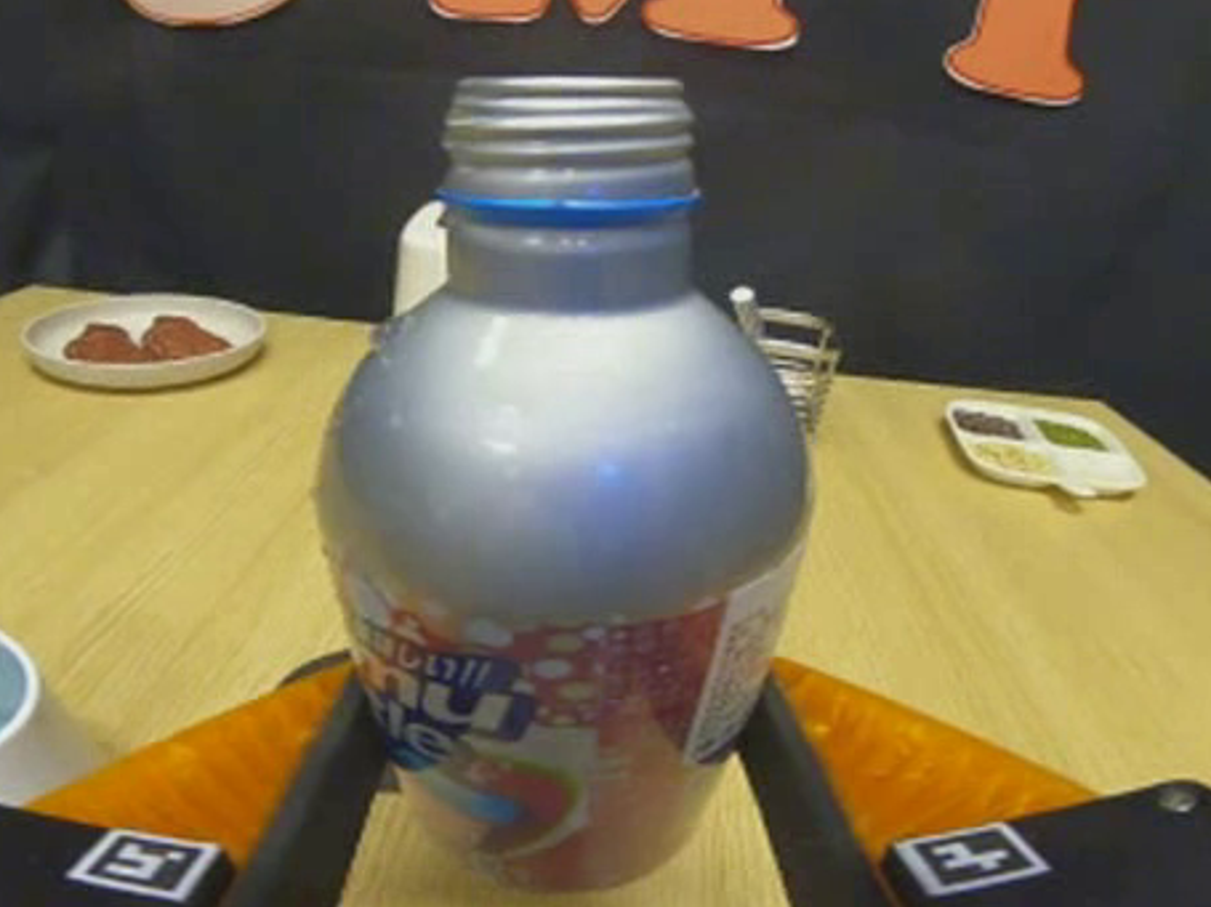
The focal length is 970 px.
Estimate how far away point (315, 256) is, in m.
0.794
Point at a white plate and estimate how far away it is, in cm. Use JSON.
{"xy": [145, 341], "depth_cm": 57.3}
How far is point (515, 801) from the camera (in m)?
0.122
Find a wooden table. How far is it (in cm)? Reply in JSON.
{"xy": [1153, 631], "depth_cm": 37.6}
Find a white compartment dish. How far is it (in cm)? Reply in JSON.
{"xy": [1044, 448], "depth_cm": 59.6}
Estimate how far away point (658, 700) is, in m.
0.110
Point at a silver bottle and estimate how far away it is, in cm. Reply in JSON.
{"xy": [562, 498], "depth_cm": 9.4}
